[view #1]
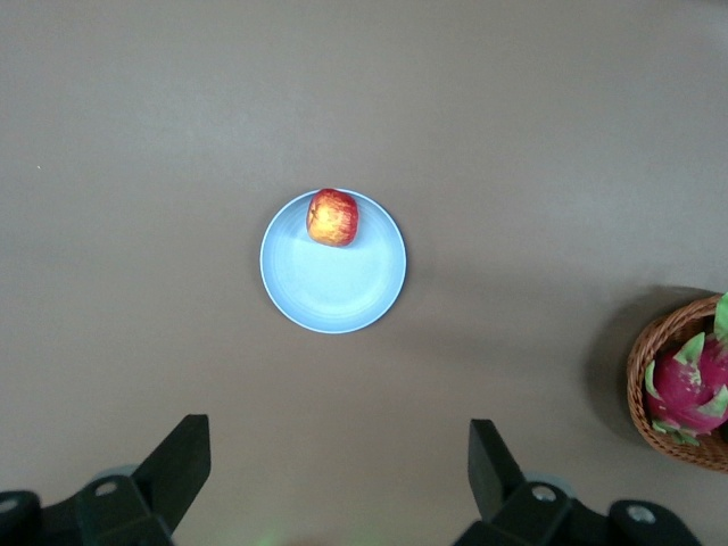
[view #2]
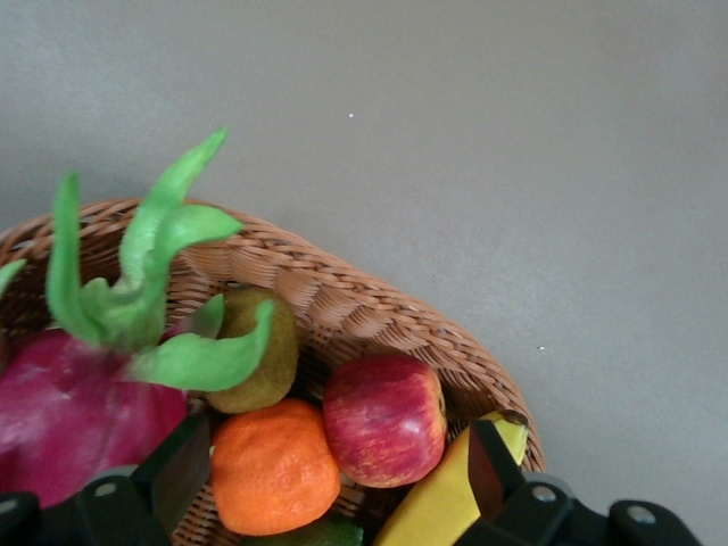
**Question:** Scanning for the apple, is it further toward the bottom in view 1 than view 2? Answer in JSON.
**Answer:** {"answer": "no"}

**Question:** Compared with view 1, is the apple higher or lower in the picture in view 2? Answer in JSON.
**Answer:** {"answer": "lower"}

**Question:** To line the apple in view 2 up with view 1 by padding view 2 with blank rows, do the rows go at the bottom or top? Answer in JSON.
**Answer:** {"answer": "bottom"}

